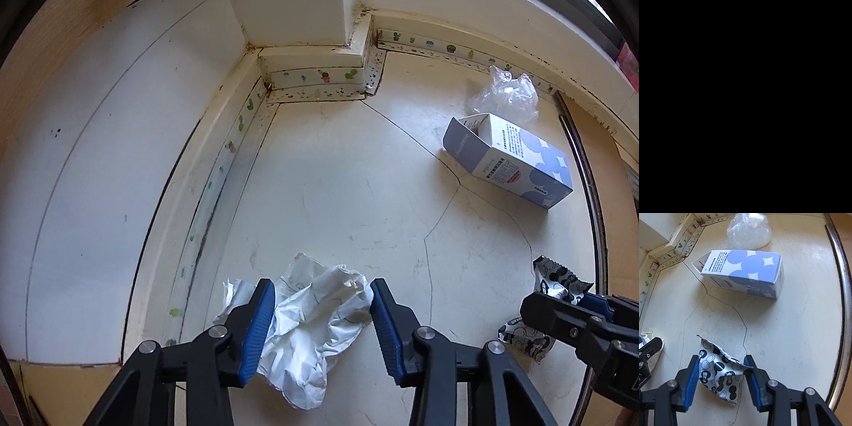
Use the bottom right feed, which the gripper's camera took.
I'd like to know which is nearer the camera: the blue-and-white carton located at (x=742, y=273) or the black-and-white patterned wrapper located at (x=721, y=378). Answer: black-and-white patterned wrapper
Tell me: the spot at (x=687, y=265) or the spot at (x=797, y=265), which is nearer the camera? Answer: spot at (x=797, y=265)
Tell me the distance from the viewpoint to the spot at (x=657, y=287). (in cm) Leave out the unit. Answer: 21.7
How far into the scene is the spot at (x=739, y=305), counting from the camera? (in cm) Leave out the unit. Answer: 15.2
